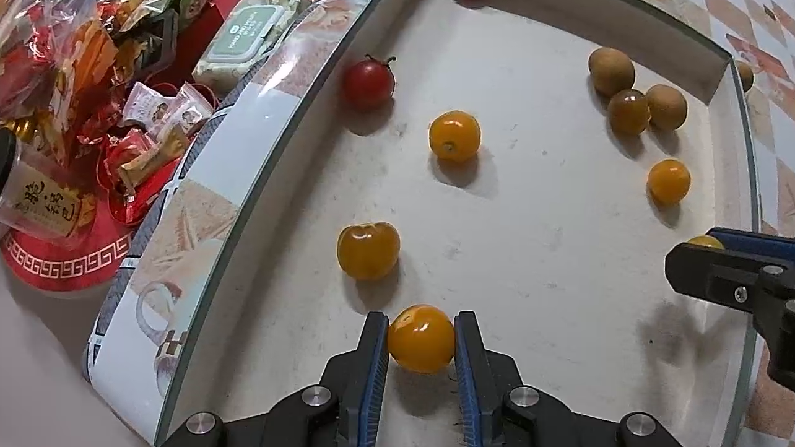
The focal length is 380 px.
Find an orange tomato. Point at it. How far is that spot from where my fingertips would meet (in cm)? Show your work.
Where the fingertips would meet: at (421, 324), depth ≈ 13.1 cm
Orange tomato: at (454, 132), depth ≈ 15.1 cm
Ahead = object depth − fingertip depth = 15.1 − 13.1 = 2.0 cm
Right of the fingertips ≈ 1.3 cm
Down from the fingertips ≈ -7.2 cm
Total distance = √(ahead² + right² + down²) = √(2.0² + 1.3² + (-7.2)²) = 7.6 cm
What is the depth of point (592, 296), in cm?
14.8
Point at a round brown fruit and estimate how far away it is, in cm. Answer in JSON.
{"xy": [612, 71], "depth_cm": 16.5}
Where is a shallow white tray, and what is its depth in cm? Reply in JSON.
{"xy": [547, 239], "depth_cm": 15.5}
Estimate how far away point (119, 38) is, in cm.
34.0
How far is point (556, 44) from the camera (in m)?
0.195
